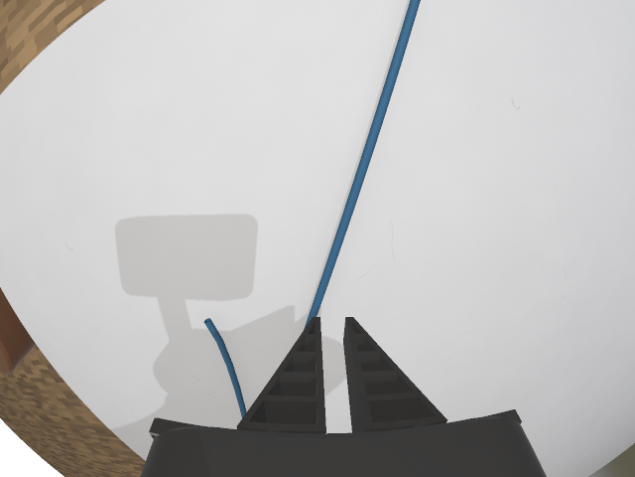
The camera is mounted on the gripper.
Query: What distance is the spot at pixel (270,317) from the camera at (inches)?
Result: 6.1 in.
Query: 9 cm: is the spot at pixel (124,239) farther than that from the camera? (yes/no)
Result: Yes.
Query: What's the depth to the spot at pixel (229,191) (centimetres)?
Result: 13.0 cm.
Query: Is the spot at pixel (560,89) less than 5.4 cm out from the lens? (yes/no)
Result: No.
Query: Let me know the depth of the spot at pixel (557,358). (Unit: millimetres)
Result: 182 mm.
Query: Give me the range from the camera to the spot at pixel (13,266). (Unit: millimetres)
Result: 144 mm.
